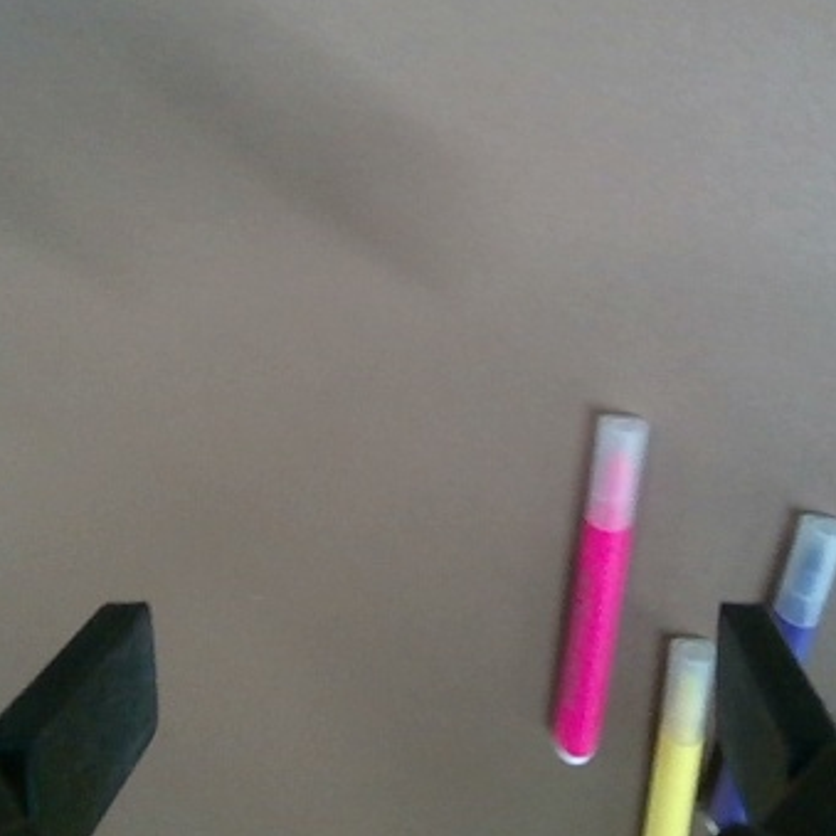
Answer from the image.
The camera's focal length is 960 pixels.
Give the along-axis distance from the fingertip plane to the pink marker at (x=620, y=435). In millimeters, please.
~140 millimeters
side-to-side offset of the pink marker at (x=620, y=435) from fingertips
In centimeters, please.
right: 4.9 centimeters
